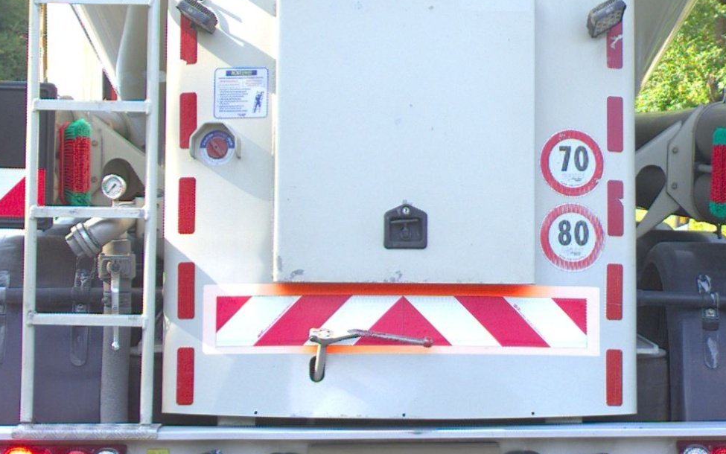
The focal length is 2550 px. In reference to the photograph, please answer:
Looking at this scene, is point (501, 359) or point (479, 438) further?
point (479, 438)

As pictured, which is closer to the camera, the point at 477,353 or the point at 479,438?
the point at 477,353

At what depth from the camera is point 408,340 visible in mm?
7118

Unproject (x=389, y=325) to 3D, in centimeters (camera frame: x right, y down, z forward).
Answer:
(7, 27, 708)

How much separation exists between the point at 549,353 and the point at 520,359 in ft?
0.28

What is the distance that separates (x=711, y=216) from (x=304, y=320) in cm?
193

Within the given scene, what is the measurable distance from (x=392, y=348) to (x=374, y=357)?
0.17ft

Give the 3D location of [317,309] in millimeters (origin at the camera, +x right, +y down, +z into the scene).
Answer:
(-126, 227, 7116)

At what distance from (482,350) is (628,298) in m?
0.46

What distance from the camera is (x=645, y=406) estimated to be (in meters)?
7.22

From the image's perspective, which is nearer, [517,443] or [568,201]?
[568,201]

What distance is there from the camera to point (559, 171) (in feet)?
23.8

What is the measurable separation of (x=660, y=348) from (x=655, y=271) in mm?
522

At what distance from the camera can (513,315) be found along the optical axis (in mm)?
7127

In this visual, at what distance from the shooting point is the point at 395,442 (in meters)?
9.18

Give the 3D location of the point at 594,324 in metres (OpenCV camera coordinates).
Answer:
(0.65, 0.27, 7.18)

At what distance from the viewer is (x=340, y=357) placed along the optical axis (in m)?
7.17

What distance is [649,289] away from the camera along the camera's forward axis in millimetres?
7213

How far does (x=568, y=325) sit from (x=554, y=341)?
0.20 feet

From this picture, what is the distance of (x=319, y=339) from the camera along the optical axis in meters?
7.14

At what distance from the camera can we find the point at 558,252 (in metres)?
7.21
